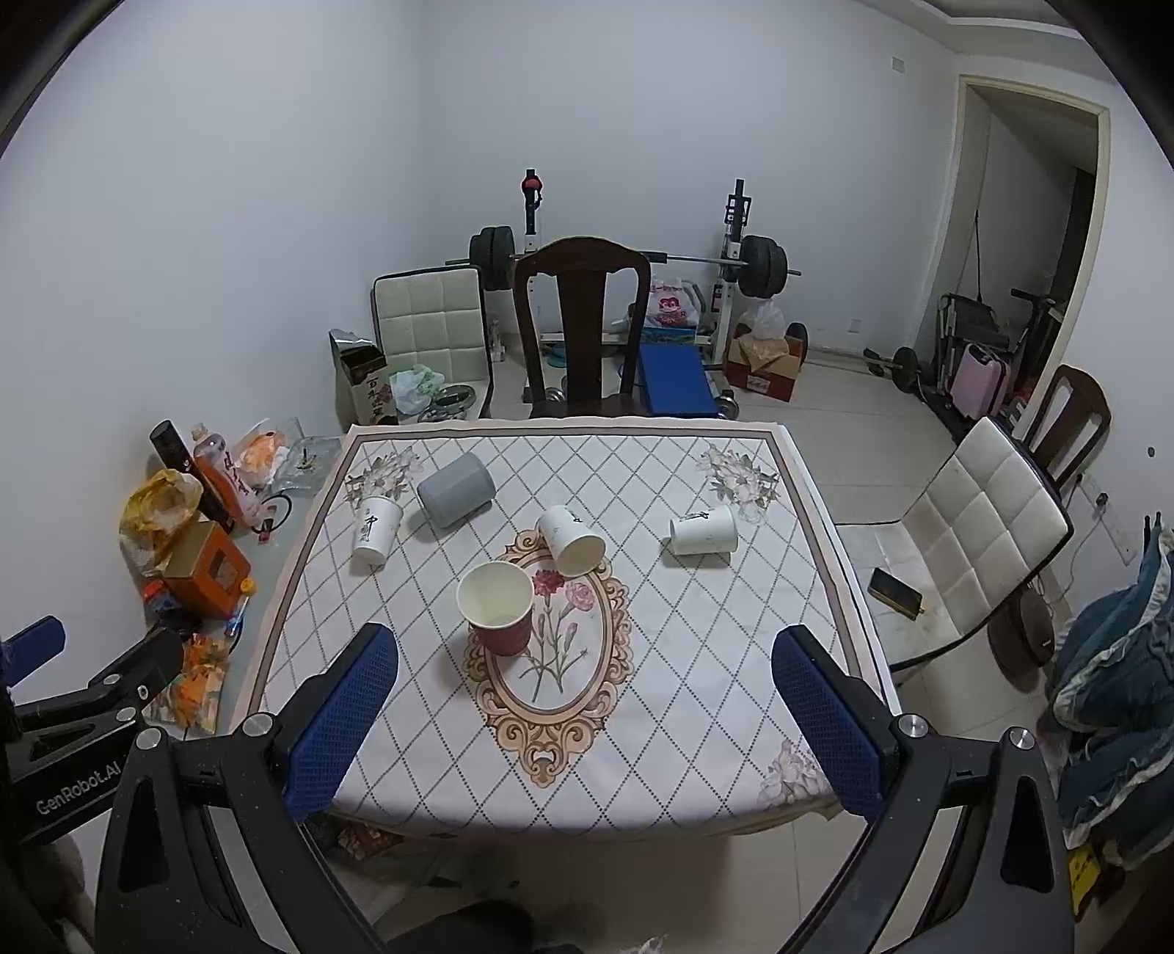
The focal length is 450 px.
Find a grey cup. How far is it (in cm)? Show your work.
Position in the image: (456, 489)
Edges: (425, 510), (487, 471)
Span in pixels = sqrt((487 - 425)**2 + (510 - 471)**2) = 73 px
Actual span ~ 11.4 cm
Depth = focal length * actual span / span in pixels = 450 * 11.4 / 73 = 70.3 cm
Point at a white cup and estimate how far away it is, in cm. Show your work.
Position in the image: (571, 540)
Edges: (538, 519), (595, 567)
Span in pixels = sqrt((595 - 538)**2 + (567 - 519)**2) = 75 px
Actual span ~ 10.6 cm
Depth = focal length * actual span / span in pixels = 450 * 10.6 / 75 = 63.6 cm
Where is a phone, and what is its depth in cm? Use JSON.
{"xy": [896, 591], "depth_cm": 92.2}
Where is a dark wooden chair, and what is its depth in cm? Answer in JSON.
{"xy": [580, 331], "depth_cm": 136.0}
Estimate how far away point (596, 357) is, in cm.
142.2
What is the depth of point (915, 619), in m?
0.866
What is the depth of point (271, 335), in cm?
86.9
